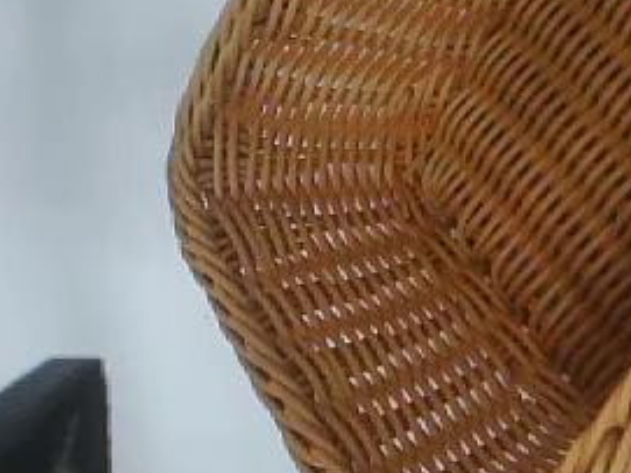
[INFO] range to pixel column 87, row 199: 59 cm
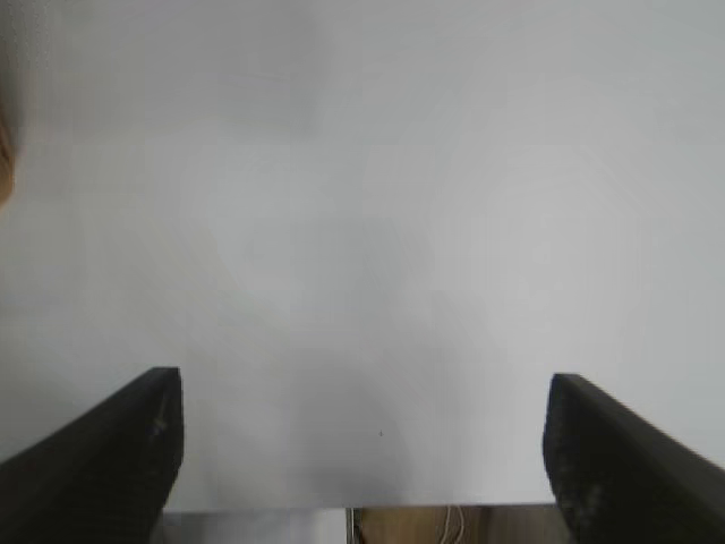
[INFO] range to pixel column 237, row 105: 26 cm
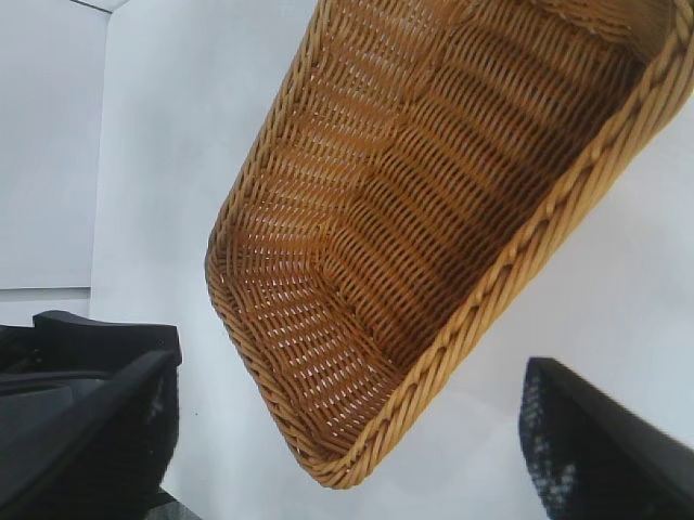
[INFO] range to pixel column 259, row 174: 34 cm
